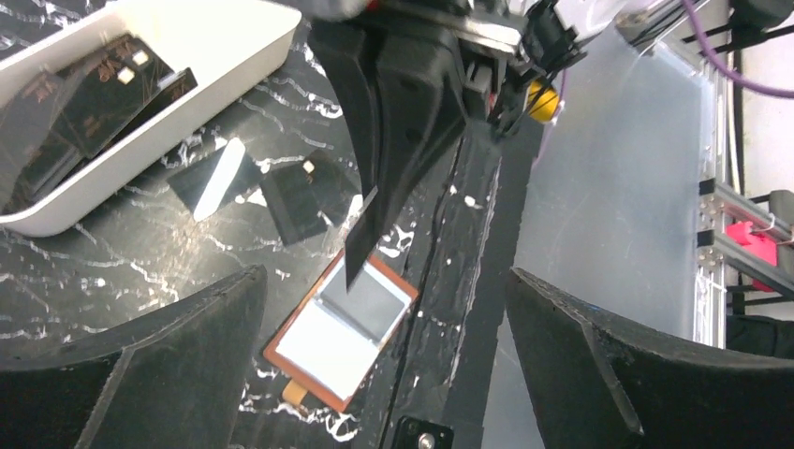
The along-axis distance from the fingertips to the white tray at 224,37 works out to 0.370 m.
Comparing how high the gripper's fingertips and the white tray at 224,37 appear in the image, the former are lower.
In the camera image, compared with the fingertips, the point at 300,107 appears higher.
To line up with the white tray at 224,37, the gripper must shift left.
